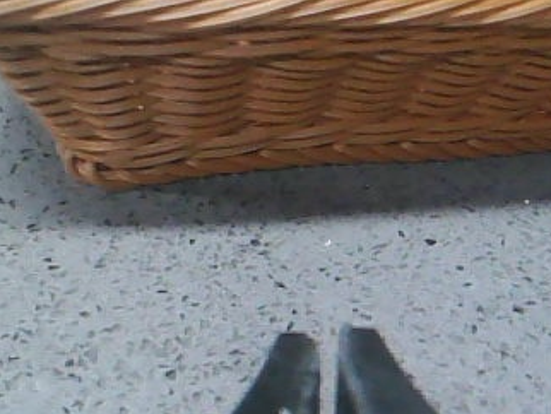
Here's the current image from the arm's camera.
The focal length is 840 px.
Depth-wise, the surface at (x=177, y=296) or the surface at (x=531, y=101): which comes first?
I'd say the surface at (x=177, y=296).

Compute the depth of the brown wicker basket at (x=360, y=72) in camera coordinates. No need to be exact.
Somewhere near 197 millimeters.

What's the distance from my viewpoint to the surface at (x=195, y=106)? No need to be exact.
The surface at (x=195, y=106) sits about 200 millimeters away.

